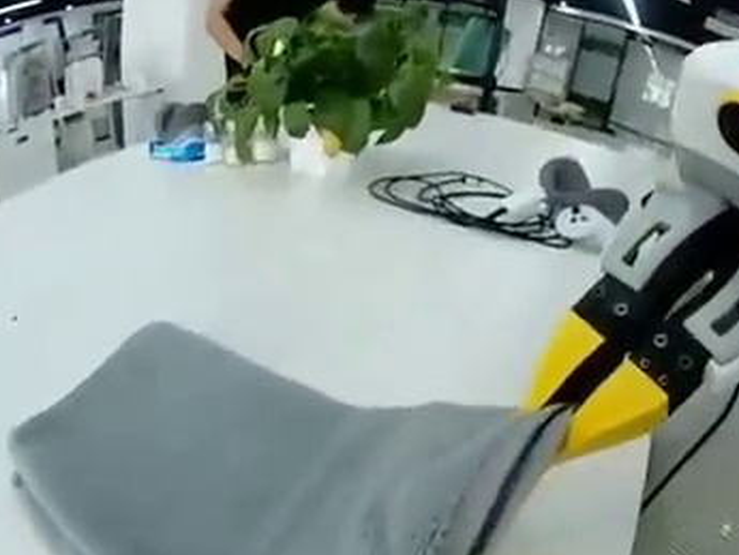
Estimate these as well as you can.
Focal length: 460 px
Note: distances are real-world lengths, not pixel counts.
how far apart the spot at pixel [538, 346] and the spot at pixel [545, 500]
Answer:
0.171 m
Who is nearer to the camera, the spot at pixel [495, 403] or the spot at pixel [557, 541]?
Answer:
The spot at pixel [557, 541]
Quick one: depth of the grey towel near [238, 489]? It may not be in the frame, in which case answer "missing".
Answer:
0.231 m
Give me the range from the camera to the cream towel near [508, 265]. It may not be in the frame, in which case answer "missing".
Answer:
missing
